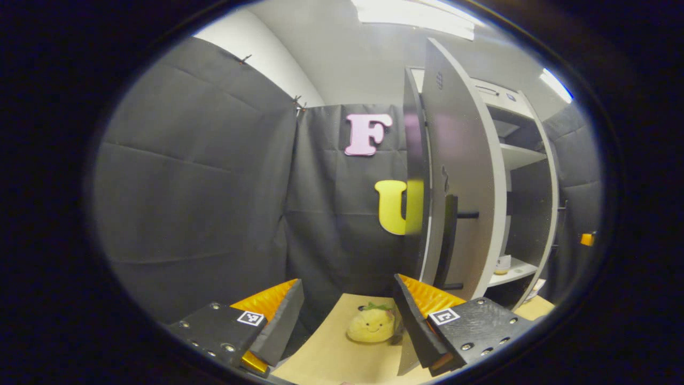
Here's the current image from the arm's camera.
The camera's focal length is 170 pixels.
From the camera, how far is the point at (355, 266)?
Approx. 93 cm.
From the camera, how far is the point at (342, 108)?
Approx. 112 cm.
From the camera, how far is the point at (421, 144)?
Approx. 39 cm.
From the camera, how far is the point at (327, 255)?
Approx. 96 cm.
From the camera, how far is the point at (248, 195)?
Approx. 74 cm.
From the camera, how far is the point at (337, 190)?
Approx. 101 cm.
